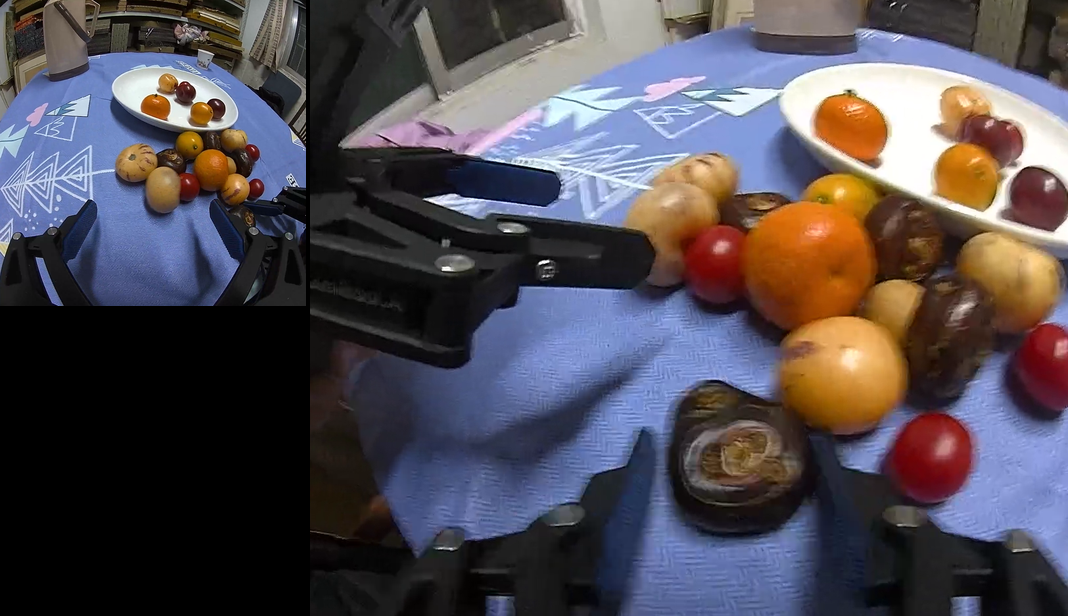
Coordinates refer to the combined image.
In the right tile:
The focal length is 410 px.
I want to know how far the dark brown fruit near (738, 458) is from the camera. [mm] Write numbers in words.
Ninety-nine millimetres
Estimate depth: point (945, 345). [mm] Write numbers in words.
One hundred millimetres
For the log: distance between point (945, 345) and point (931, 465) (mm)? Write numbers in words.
Thirty-five millimetres
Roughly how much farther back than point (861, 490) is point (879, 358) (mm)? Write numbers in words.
Twenty-seven millimetres
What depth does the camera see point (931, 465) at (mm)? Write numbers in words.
Eighty-eight millimetres
